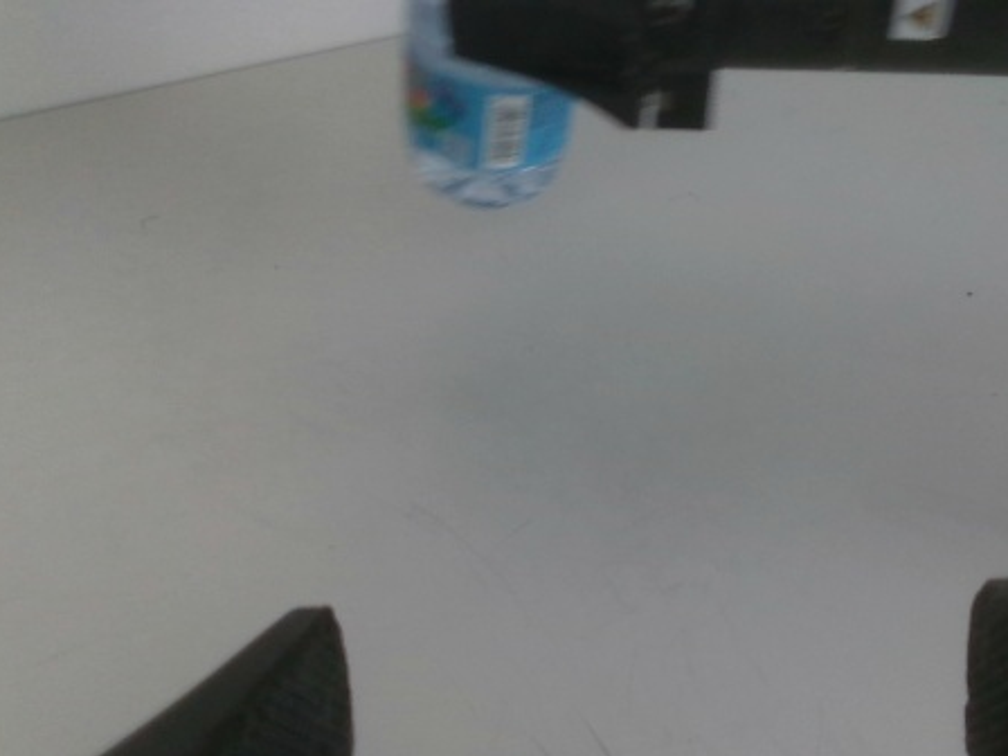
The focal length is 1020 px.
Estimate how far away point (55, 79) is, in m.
0.57
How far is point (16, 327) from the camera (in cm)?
46.7
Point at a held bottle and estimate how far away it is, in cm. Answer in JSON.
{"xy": [482, 113], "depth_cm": 35.0}
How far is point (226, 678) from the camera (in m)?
0.10
